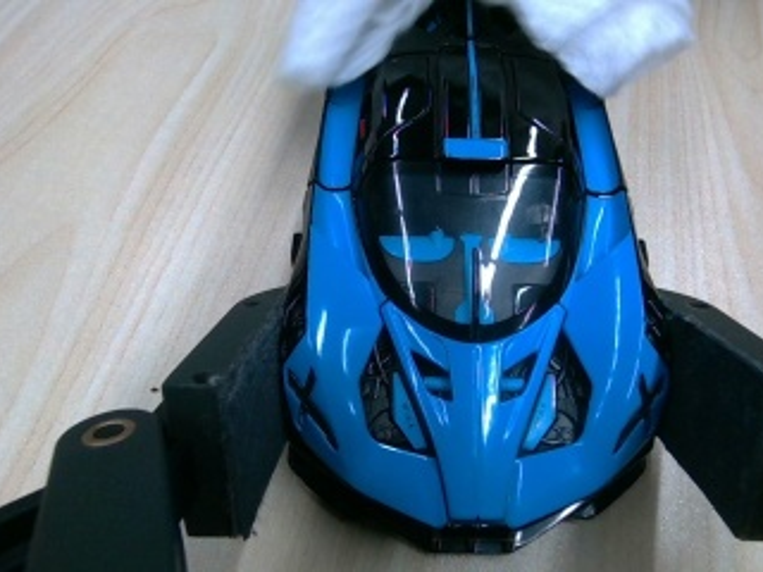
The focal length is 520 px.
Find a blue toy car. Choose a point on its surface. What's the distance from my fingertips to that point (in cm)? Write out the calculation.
Where the fingertips would meet: at (466, 320), depth ≈ 11.4 cm
Blue toy car: at (475, 372), depth ≈ 7.6 cm
Forward = object depth - fingertip depth = 7.6 - 11.4 = -3.8 cm
Right of the fingertips ≈ -0.2 cm
Down from the fingertips ≈ 0.5 cm
Distance = sqrt(forward^2 + right^2 + down^2) = sqrt((-3.8)^2 + (-0.2)^2 + 0.5^2) = 3.8 cm
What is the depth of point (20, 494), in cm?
9.7
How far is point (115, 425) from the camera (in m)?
0.06
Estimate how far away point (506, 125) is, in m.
0.09
